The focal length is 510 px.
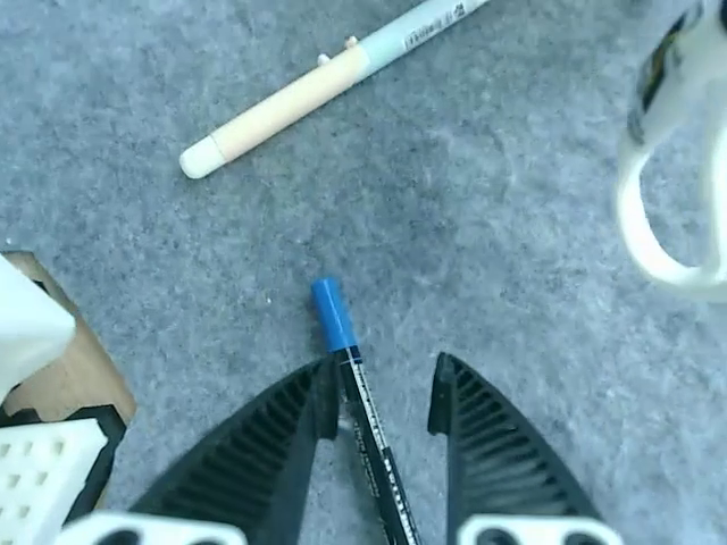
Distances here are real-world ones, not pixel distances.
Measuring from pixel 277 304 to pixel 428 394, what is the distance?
62 millimetres

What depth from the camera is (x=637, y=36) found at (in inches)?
7.83

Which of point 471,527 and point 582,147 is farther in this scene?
point 582,147

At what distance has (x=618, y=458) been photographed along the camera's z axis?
0.552 feet

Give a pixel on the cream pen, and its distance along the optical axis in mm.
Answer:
(329, 82), 189 mm

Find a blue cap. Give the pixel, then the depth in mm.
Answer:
(334,315), 174 mm

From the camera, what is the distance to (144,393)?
17.8 cm

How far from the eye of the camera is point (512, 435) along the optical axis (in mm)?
99

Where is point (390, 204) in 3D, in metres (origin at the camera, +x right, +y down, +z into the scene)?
(0.005, -0.025, 0.189)

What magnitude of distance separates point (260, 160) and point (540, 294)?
0.114 meters

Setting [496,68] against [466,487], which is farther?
[496,68]

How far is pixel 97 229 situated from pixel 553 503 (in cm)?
18.0

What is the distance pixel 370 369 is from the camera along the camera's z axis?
0.177 metres

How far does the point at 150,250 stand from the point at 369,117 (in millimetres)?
96

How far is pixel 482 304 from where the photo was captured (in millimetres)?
180

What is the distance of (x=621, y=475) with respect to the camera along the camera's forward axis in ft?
0.548

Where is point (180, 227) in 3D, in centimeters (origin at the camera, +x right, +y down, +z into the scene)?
(-7.3, -1.7, 19.0)

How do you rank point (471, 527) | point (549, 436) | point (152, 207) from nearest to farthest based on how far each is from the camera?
point (471, 527) < point (549, 436) < point (152, 207)

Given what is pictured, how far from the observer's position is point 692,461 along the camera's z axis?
16.7cm
